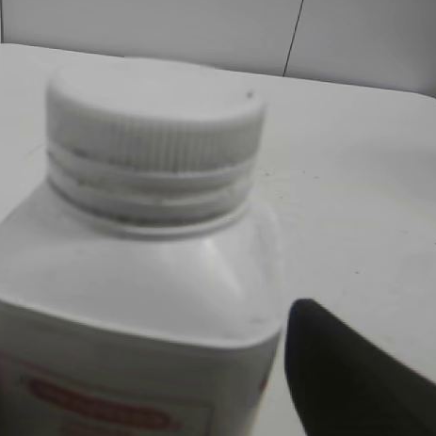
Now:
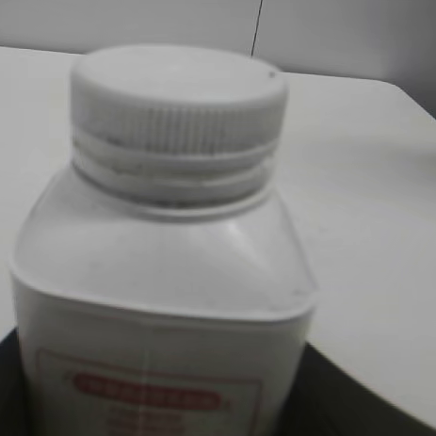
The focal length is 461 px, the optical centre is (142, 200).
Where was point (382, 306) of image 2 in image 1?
out of view
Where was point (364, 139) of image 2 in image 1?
out of view
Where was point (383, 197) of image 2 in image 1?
out of view
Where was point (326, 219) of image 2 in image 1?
out of view
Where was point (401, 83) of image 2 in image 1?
out of view
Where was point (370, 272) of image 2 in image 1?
out of view
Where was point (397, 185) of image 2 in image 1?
out of view
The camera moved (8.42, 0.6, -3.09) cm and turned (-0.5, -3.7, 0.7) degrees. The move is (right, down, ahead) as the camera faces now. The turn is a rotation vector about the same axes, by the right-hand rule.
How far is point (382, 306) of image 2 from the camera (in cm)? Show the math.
Match in image 1: out of view, so can't triangulate
Estimated depth ≈ 27.4 cm
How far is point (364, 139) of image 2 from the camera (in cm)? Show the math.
Match in image 1: out of view, so can't triangulate
Estimated depth ≈ 47.7 cm
